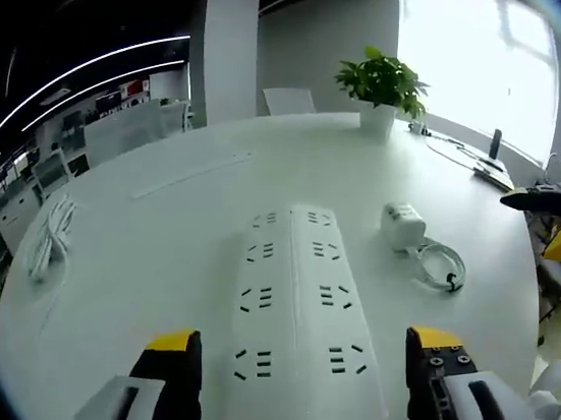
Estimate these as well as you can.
The distance from the camera to the surface at (477, 177) is 44.2 centimeters.
The estimated depth of the surface at (396, 292) from the camera is 15.8 centimeters.
Measured in 3D, the distance from the surface at (446, 172) to the surface at (398, 178) is 21.4 centimeters.
